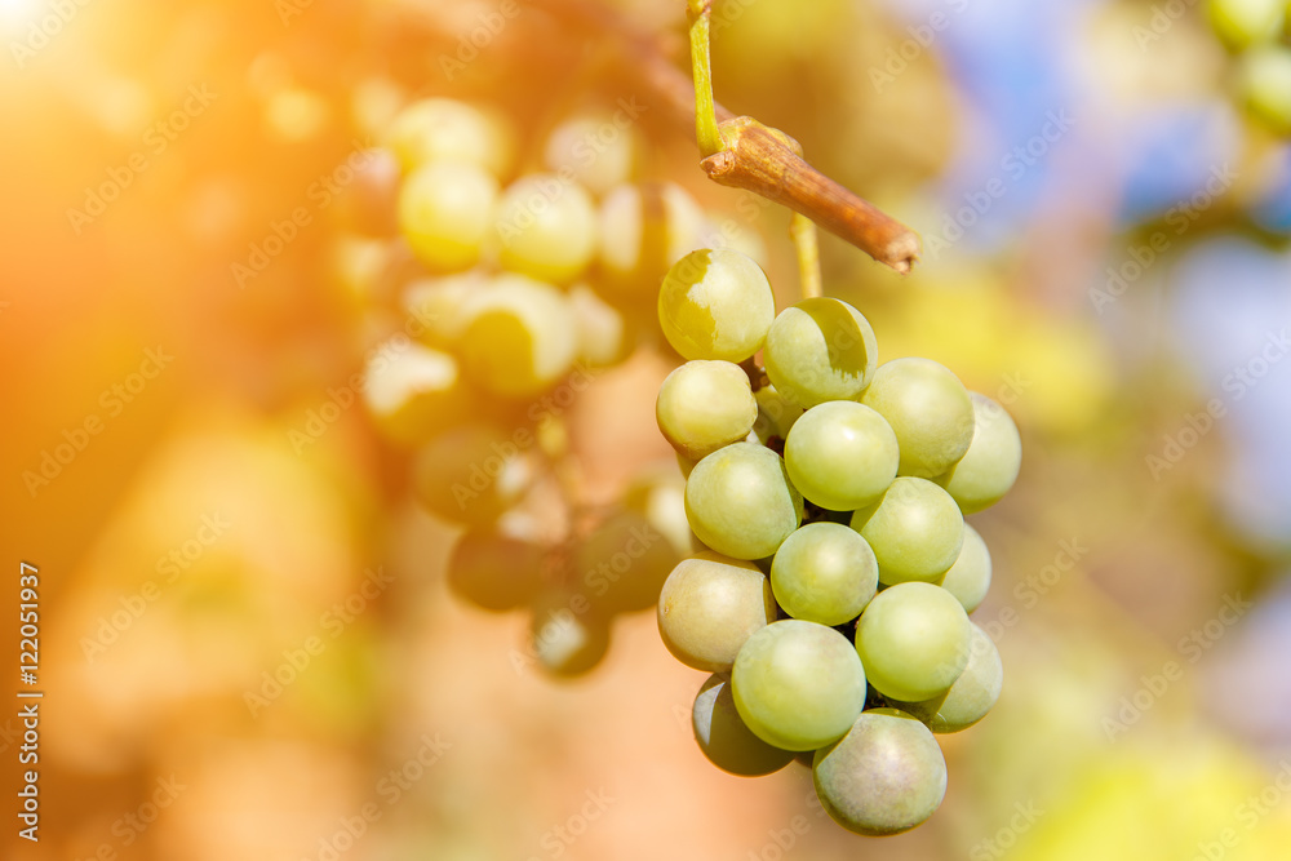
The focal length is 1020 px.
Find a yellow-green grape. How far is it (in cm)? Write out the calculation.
Position in the image: (881, 775)
Endpoints: (820, 802), (940, 749)
Size in the image = √((940 − 820)² + (802 − 749)²) = 131 px
Physical size ≈ 1.7 cm
Depth = focal length × physical size / size in the image = 1020 × 1.7 / 131 = 13.2 cm
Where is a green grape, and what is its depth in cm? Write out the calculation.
Position in the image: (798, 684)
Endpoints: (736, 657), (860, 713)
Size in the image = √((860 − 736)² + (713 − 657)²) = 136 px
Physical size ≈ 1.8 cm
Depth = focal length × physical size / size in the image = 1020 × 1.8 / 136 = 13.5 cm
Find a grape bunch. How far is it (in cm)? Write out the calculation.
Position in the image: (826, 544)
Endpoints: (749, 260), (888, 833)
Size in the image = √((888 − 749)² + (833 − 260)²) = 590 px
Physical size ≈ 8.2 cm
Depth = focal length × physical size / size in the image = 1020 × 8.2 / 590 = 14.2 cm
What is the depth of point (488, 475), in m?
0.193
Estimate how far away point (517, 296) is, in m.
0.185
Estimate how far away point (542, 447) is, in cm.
20.5
